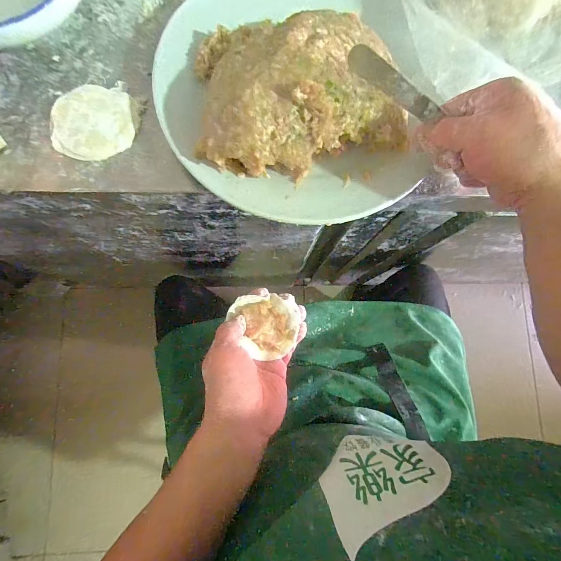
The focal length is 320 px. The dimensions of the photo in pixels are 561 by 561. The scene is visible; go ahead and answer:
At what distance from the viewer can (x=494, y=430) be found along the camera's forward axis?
1067mm

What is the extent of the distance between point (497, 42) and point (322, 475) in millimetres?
494

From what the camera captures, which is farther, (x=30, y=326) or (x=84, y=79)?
(x=30, y=326)

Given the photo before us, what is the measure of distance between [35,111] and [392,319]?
1.822ft

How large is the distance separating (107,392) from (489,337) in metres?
1.37

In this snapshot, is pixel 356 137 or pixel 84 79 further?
pixel 84 79

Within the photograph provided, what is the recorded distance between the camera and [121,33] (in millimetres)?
349

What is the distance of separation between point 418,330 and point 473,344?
74.9cm

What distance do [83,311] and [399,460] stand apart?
1145mm

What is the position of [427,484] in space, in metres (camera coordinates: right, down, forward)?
(0.128, 0.177, 0.268)

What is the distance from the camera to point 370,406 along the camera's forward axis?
43.3cm

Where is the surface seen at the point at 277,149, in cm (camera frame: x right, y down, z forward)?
(-0.2, -11.0, 26.8)

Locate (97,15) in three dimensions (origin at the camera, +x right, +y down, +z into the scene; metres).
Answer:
(-0.199, -0.289, 0.352)

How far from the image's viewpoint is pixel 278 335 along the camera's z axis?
34.0 centimetres

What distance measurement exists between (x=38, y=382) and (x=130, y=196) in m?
0.98

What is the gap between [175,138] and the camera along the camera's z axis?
0.979ft

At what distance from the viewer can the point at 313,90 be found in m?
0.26

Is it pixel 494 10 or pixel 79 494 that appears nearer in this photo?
pixel 494 10

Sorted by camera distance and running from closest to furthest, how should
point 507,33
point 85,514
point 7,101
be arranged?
point 7,101, point 507,33, point 85,514

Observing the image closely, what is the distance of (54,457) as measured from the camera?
1001 mm

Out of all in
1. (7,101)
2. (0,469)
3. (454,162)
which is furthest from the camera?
(0,469)

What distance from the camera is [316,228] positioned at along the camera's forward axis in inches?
18.49

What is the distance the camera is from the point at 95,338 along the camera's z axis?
1.15 m
